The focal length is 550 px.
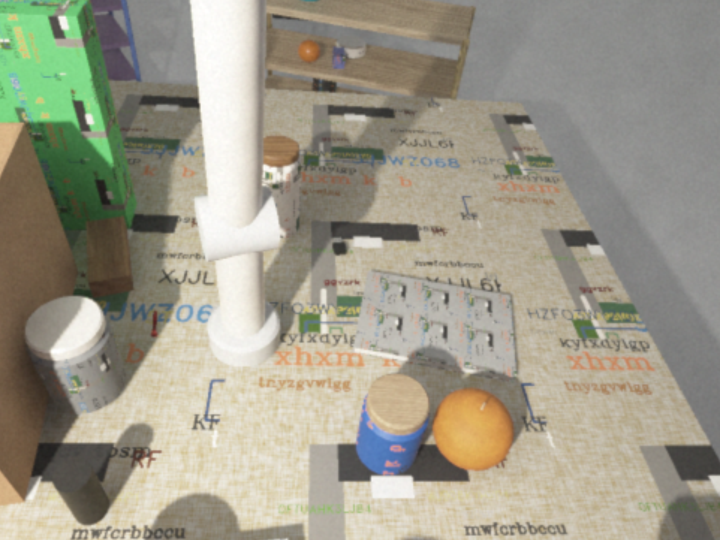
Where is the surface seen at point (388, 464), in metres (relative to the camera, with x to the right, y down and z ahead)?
(0.027, 0.187, 0.536)

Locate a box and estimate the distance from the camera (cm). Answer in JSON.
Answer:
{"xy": [30, 84], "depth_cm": 60.2}

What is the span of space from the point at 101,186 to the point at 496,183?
621mm

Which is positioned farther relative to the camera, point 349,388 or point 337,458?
point 349,388

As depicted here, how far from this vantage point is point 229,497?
52.6cm

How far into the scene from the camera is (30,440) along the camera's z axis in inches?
20.63

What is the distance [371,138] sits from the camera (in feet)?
3.293

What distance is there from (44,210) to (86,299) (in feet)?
0.446

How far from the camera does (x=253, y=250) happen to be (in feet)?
1.706

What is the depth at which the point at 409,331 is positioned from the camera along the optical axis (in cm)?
67.8

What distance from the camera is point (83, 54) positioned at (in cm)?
58.6

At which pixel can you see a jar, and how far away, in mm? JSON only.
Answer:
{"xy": [283, 180], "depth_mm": 708}

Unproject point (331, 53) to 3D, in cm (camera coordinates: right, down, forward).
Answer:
(-8.2, -61.9, 153.2)

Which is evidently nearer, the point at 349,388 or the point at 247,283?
the point at 247,283

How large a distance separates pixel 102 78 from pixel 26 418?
395 millimetres

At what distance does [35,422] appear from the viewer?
537 mm

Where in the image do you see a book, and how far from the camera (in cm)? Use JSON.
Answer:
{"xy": [436, 326], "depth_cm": 68.7}

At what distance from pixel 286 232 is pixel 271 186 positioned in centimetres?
8.5

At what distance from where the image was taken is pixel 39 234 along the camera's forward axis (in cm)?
57.6
